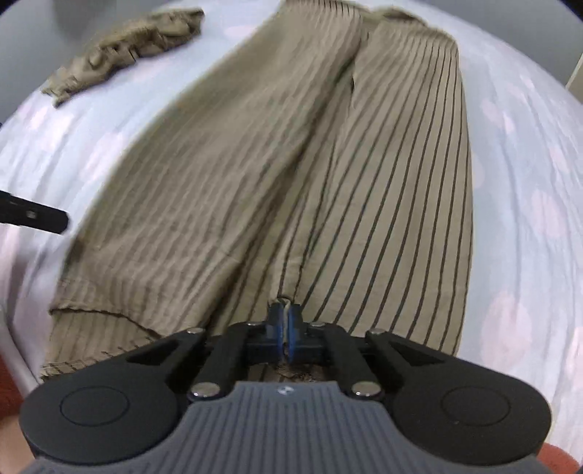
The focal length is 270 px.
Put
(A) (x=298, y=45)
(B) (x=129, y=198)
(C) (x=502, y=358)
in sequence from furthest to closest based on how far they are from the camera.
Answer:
(A) (x=298, y=45), (B) (x=129, y=198), (C) (x=502, y=358)

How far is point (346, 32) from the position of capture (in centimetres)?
32.5

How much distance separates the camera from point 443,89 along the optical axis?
0.28 metres

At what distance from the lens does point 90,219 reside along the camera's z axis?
0.20m

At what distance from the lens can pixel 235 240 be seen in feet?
0.60

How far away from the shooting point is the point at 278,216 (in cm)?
19.9

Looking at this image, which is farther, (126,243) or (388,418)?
(126,243)

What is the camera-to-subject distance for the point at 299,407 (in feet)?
0.17

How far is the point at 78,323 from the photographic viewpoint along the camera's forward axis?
16.4 cm

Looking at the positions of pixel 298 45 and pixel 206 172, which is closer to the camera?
pixel 206 172

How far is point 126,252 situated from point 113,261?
0.042 ft

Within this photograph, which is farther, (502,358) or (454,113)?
(454,113)

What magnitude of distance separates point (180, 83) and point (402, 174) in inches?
11.45

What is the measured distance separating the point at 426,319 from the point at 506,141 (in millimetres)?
288

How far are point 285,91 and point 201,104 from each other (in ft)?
0.31

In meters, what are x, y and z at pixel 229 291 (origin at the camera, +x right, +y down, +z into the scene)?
(-0.037, 0.029, 0.173)

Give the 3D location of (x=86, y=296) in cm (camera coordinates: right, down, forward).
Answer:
(-16.0, 4.0, 17.4)

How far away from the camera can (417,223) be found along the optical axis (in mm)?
194

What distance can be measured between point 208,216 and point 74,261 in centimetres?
13.2

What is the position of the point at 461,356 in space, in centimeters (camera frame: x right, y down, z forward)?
(12.4, 7.8, 15.5)

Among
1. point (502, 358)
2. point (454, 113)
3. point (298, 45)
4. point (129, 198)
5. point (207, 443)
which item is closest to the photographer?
point (207, 443)

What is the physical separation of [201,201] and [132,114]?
7.50 inches

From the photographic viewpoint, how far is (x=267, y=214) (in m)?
0.20
